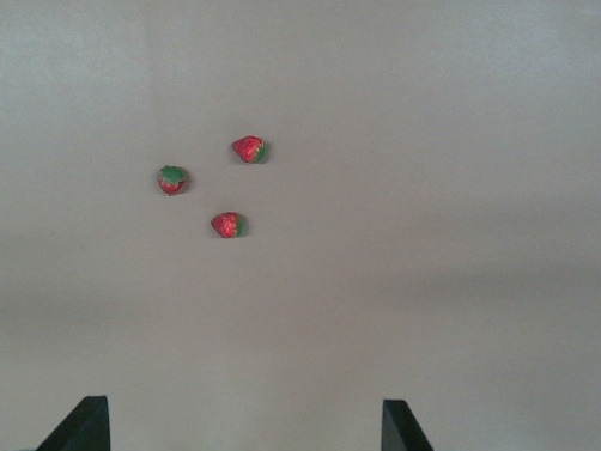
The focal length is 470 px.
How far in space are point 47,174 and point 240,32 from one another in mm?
289

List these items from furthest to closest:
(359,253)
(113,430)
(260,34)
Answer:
(113,430) → (359,253) → (260,34)

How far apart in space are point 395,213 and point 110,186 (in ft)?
1.158

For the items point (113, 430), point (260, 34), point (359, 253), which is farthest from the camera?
point (113, 430)

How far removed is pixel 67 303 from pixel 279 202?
313mm

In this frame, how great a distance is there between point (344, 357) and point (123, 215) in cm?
34.4

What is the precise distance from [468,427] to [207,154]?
1.720 ft

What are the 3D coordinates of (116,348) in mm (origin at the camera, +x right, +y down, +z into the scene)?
(-251, 168, 615)

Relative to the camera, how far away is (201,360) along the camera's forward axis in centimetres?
62.3

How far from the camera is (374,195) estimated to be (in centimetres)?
57.3

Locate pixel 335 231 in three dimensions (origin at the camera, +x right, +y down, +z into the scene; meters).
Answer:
(0.044, 0.008, 0.583)

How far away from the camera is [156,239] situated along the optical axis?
0.580 m

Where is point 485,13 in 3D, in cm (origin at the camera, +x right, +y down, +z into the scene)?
(20.4, -23.4, 52.6)

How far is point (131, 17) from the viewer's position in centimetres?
51.6

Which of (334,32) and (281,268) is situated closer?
(334,32)

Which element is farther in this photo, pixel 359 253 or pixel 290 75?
pixel 359 253

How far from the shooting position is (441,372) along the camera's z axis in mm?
636

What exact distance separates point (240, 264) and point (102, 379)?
0.857ft

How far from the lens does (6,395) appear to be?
2.067ft

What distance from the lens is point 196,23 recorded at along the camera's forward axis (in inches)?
20.45

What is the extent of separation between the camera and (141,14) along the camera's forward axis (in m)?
0.515

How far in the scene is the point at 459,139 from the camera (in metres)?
0.559

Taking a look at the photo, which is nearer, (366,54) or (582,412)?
(366,54)
